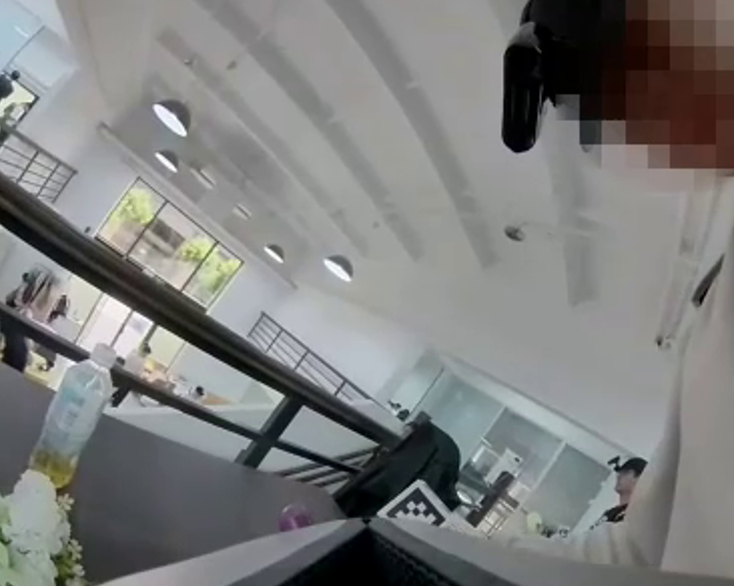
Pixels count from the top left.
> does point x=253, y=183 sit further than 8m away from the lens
no
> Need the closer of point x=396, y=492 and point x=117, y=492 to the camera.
point x=117, y=492
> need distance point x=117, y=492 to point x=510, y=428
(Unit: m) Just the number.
5.09
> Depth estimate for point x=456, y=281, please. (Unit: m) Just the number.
4.83
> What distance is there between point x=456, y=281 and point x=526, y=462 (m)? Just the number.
3.05
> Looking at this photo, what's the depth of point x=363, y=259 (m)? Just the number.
6.60
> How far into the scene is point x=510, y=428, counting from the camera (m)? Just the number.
4.23
